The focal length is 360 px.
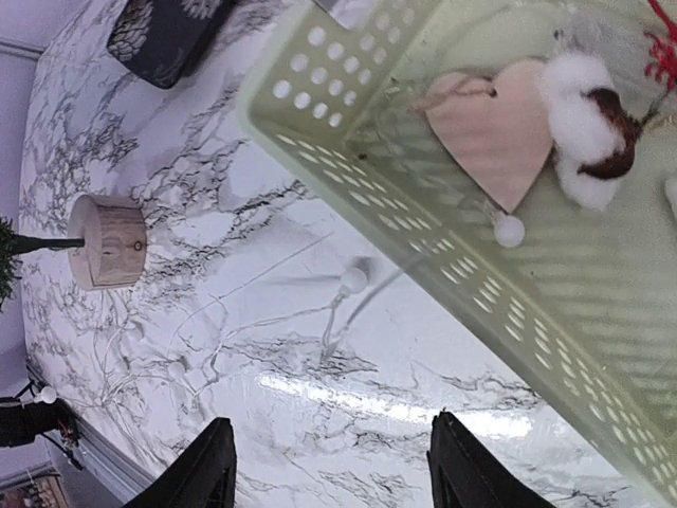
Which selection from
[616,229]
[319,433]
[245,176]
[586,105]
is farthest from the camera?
[245,176]

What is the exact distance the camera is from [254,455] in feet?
0.864

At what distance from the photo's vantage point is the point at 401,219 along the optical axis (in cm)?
15.0

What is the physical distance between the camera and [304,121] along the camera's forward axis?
177 mm

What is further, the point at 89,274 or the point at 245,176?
the point at 89,274

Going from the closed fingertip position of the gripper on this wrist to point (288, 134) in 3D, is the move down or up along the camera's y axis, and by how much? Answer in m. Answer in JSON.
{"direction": "up", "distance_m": 0.105}

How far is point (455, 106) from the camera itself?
0.174 metres

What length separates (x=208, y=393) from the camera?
0.284 meters

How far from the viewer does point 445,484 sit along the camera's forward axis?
8.0 cm

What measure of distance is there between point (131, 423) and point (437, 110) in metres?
0.448

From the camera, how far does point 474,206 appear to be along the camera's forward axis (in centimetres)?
17.8

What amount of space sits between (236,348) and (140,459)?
270 millimetres

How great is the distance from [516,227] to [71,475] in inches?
36.19

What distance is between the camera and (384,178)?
20.3cm

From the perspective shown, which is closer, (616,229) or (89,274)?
(616,229)

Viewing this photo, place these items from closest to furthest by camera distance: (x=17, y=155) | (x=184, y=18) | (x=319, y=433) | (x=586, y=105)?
1. (x=586, y=105)
2. (x=319, y=433)
3. (x=184, y=18)
4. (x=17, y=155)

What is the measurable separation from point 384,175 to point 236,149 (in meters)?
0.119

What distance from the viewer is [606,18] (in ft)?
0.434

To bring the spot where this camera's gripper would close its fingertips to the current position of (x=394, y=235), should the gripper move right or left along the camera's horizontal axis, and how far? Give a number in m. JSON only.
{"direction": "right", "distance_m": 0.021}

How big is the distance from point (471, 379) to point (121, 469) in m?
0.499

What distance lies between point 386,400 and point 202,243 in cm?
18.1

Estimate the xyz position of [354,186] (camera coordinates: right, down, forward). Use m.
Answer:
(0.011, -0.026, 0.149)

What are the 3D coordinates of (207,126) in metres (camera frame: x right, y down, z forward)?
(-0.099, -0.101, 0.274)

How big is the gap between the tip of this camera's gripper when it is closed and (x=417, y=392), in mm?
121

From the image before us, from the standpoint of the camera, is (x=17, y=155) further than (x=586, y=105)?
Yes

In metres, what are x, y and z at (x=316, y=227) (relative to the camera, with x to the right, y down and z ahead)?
(-0.008, -0.015, 0.228)

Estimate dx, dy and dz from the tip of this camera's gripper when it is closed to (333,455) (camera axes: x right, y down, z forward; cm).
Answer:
(0.2, 9.1, 13.4)
